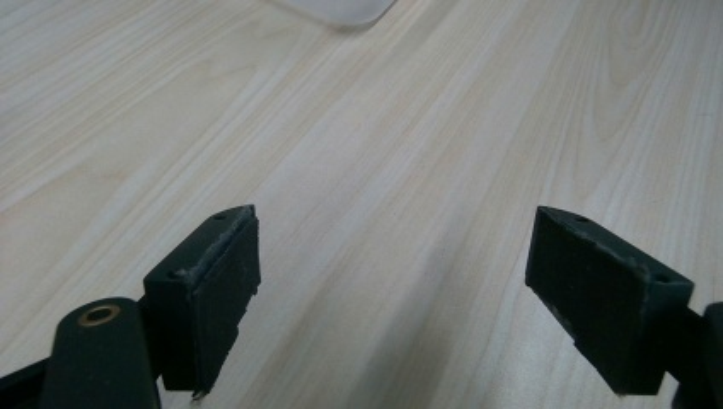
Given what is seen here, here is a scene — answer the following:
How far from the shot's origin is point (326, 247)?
14.1 centimetres

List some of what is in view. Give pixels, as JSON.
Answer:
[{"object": "tub", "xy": [341, 9]}]

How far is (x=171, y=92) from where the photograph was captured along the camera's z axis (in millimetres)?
175

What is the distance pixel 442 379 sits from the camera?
0.120 meters

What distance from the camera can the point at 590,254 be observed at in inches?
2.95

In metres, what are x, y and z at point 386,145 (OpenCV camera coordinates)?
(0.012, -0.026, 0.167)

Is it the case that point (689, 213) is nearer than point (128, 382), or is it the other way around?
point (128, 382)

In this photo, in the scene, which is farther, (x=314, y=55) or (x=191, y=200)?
(x=314, y=55)

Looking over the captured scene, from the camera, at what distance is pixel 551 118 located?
18.1 cm

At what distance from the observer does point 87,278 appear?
0.426 feet

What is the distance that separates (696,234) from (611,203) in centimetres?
3.5

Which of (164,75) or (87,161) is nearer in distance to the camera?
(87,161)

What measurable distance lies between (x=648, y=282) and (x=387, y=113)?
0.133 m

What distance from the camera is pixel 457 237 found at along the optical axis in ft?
0.480

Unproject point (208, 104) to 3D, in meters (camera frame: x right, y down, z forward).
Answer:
(-0.071, -0.047, 0.173)

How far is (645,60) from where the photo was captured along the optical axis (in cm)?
20.9

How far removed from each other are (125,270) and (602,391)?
17.0 cm

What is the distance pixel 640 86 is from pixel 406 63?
127 mm
